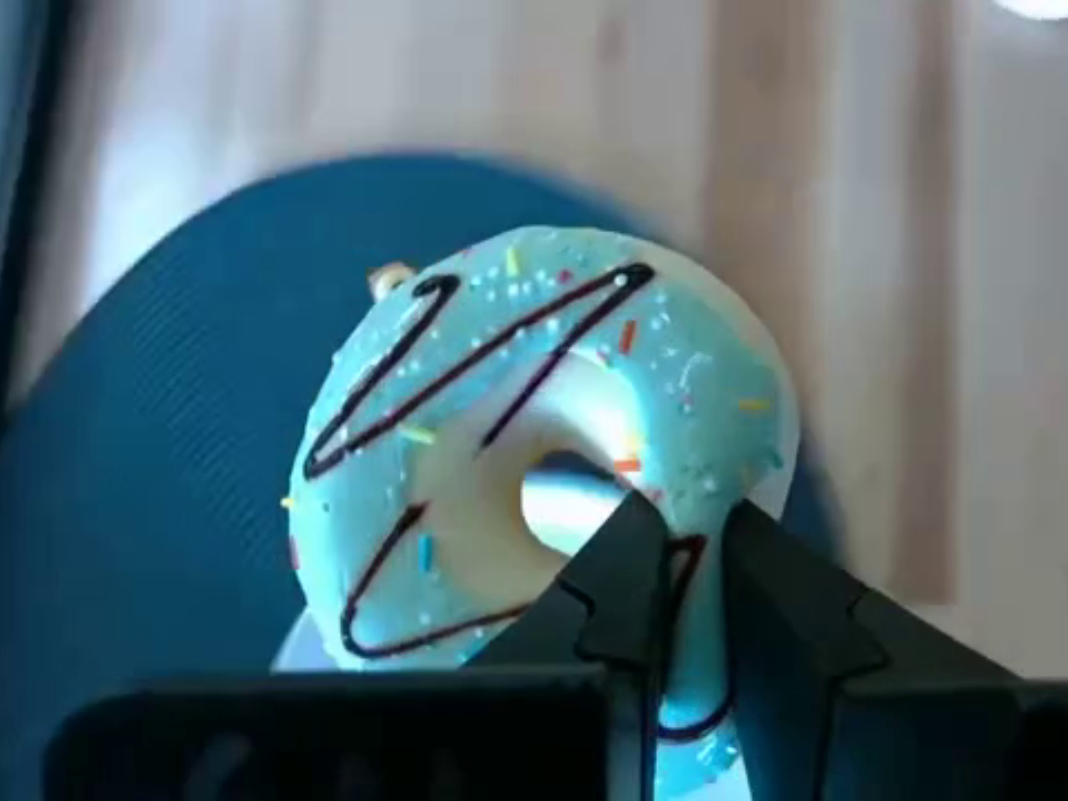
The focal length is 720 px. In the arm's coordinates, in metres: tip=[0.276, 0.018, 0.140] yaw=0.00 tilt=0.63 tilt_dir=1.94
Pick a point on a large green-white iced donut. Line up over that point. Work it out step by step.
Large green-white iced donut: at (532, 446)
Where the gripper would land: (779, 559)
Gap right in the picture ≈ -0.025 m
Gap up in the picture ≈ 0.014 m
Picture right, in the arm's axes = (cos(yaw), sin(yaw)) = (cos(0.00), sin(0.00)) = (1.000, 0.000)
Picture up, in the arm's axes = (-sin(yaw), cos(yaw)) = (0.000, 1.000)
Move = gap right * picture right + gap up * picture up = -0.025 * (1.000, 0.000) + 0.014 * (0.000, 1.000) = (-0.025, 0.014) m
Goal = tip + move = (0.276, 0.018) + (-0.025, 0.014) = (0.251, 0.032) m
Length of the move = sqrt((-0.025)^2 + 0.014^2) = 0.029 m
Lined up before the move (within 0.02 m)? 0.029 >= 0.02, so no
